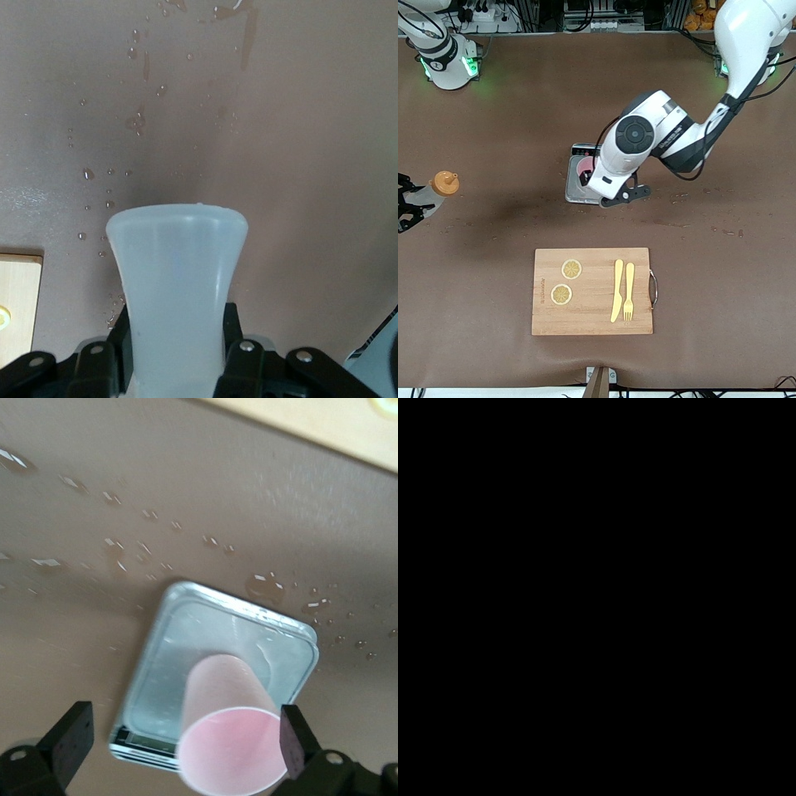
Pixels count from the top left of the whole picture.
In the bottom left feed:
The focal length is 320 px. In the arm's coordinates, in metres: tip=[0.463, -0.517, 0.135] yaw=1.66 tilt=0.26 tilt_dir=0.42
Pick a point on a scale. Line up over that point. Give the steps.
Scale: pixel (181, 648)
Where the gripper would land: (183, 634)
Offset right in the picture ≈ -0.002 m
Offset up in the picture ≈ -0.012 m
Picture right, in the arm's axes = (cos(yaw), sin(yaw)) = (cos(1.66), sin(1.66)) = (-0.089, 0.996)
Picture up, in the arm's axes = (-sin(yaw), cos(yaw)) = (-0.996, -0.089)
Move = offset right · picture right + offset up · picture up = -0.002 · (-0.089, 0.996) + (-0.012) · (-0.996, -0.089) = (0.012, -0.001) m
New position = tip + move = (0.463, -0.517) + (0.012, -0.001) = (0.475, -0.518) m
Distance to move = √(0.012² + (-0.001)²) = 0.012 m
Lined up already (within 0.02 m)? 0.012 < 0.02, so yes
